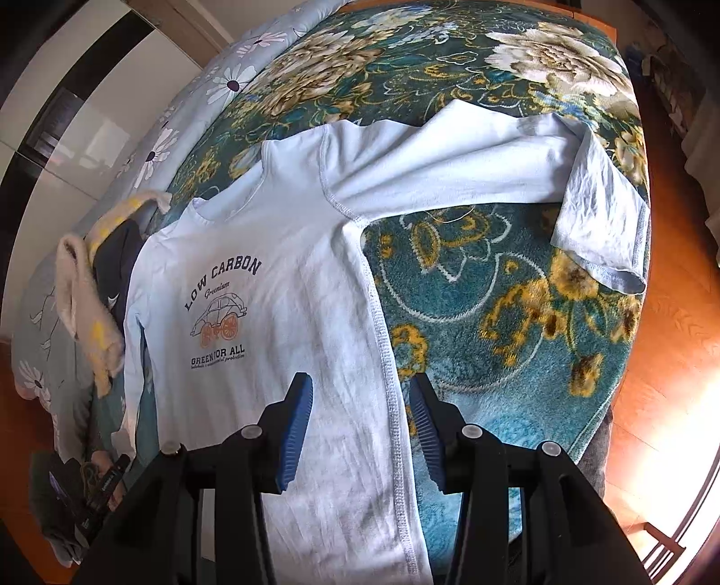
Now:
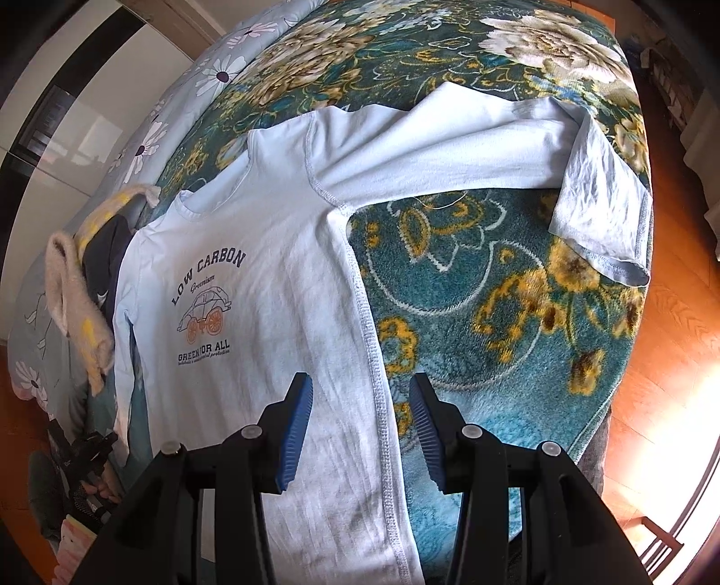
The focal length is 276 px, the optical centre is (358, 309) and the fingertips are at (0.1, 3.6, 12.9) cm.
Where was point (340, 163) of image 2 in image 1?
[354, 177]
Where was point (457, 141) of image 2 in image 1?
[465, 158]
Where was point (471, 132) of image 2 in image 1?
[478, 149]
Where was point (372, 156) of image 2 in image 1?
[385, 171]
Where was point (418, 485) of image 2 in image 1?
[427, 483]
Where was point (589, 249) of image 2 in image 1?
[588, 260]
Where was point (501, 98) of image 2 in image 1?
[506, 115]
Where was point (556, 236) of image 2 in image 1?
[557, 248]
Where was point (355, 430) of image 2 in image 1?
[368, 431]
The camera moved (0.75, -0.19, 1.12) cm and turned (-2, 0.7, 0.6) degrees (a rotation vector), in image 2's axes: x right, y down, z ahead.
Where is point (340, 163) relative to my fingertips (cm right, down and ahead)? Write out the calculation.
In image 1: (354, 177)
Lens distortion: too large to triangulate
Depth: about 21.1 cm
Right of the camera: about -1.5 cm
Down from the camera: about -12.4 cm
From the fingertips = (right, down, depth) - fingertips = (-1.5, -12.4, 21.1) - (0.1, 3.6, 12.9) = (-1.6, -16.0, 8.2) cm
Would the fingertips close on that exact spot? no
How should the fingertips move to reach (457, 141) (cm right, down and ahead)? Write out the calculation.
In image 1: (465, 158)
Lens distortion: too large to triangulate
Depth: about 16.9 cm
Right of the camera: about 7.4 cm
Down from the camera: about -12.5 cm
From the fingertips = (right, down, depth) - fingertips = (7.4, -12.5, 16.9) - (0.1, 3.6, 12.9) = (7.3, -16.1, 4.0) cm
Would the fingertips close on that exact spot? no
